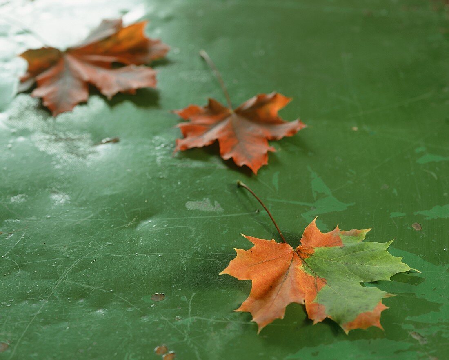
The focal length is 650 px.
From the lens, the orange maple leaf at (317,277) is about 39.1 centimeters away.
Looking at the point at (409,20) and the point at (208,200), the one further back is the point at (409,20).
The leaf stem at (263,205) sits 44.5 centimeters from the camera.
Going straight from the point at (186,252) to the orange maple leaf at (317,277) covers 8.8 centimeters.
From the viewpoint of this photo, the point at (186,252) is 42.4 centimeters away.
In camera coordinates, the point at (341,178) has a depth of 46.9 centimeters.
